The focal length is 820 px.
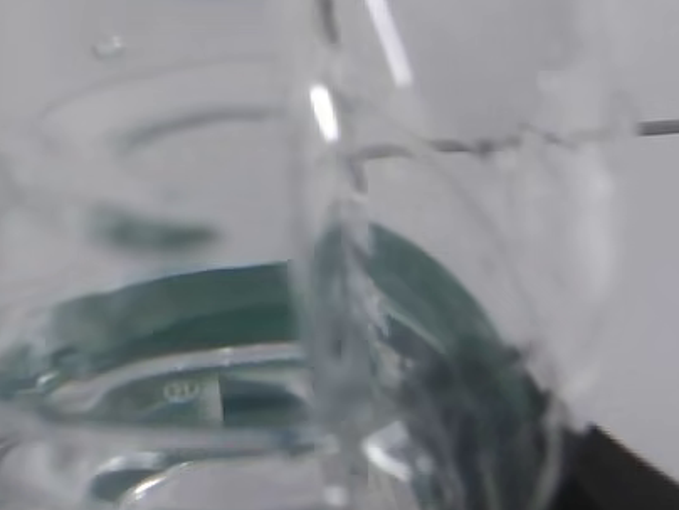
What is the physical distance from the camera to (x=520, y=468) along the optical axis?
88mm

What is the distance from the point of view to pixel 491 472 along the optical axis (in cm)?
9.6

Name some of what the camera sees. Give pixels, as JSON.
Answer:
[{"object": "bottle", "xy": [209, 248]}]

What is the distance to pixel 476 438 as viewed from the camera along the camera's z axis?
0.331 ft

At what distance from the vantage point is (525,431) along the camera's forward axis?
0.09 m
